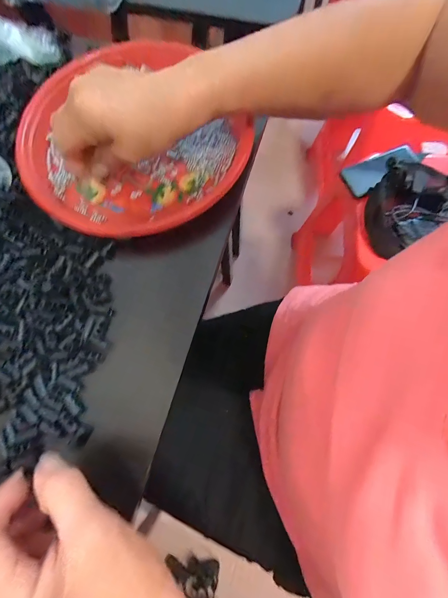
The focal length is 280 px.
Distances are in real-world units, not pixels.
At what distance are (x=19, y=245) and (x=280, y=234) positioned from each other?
41.40 inches

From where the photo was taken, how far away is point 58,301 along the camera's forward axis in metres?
0.257

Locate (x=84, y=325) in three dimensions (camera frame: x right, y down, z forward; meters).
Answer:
(-0.125, 0.024, 0.255)

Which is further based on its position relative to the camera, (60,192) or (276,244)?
(276,244)

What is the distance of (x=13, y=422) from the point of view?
0.238 metres

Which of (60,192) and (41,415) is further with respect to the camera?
(60,192)

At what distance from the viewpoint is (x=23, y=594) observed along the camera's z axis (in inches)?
5.15

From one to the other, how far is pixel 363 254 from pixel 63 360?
1.928 feet

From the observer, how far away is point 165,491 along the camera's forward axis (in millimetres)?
341

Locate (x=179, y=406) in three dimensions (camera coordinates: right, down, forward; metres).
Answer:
(-0.061, 0.146, 0.385)

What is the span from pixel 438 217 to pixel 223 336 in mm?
471

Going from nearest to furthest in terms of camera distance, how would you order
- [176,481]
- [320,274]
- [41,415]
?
[41,415] → [176,481] → [320,274]

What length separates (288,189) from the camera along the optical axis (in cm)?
113.6

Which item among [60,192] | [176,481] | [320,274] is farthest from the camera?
[320,274]

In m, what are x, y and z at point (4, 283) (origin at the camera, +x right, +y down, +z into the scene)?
(-0.200, -0.014, 0.259)

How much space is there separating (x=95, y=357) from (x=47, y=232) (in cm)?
13.3

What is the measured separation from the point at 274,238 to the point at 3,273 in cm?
105.1

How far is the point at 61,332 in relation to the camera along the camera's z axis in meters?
0.251

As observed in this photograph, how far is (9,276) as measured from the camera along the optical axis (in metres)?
0.260

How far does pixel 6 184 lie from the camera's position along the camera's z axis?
0.278 metres

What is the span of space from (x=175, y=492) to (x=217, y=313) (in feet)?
2.913

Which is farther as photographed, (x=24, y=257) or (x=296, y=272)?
(x=296, y=272)

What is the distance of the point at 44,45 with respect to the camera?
0.322 meters
